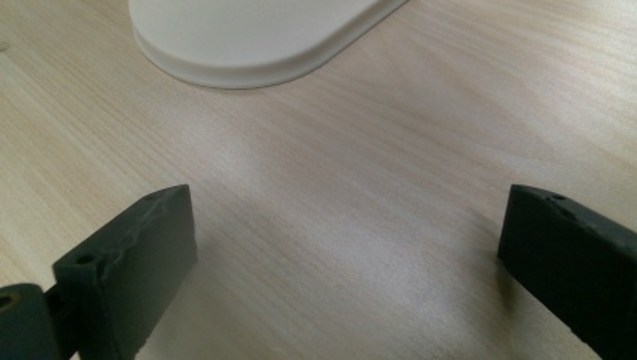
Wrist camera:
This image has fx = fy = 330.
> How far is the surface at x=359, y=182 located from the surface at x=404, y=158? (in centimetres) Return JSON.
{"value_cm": 1.9}
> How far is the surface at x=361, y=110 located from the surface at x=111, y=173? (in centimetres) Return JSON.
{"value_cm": 9.1}
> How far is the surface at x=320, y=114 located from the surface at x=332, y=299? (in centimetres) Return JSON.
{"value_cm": 6.6}
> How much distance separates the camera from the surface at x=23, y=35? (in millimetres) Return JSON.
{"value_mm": 144}
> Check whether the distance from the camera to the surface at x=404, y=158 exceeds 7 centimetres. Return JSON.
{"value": true}
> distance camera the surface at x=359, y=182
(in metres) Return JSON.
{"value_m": 0.110}
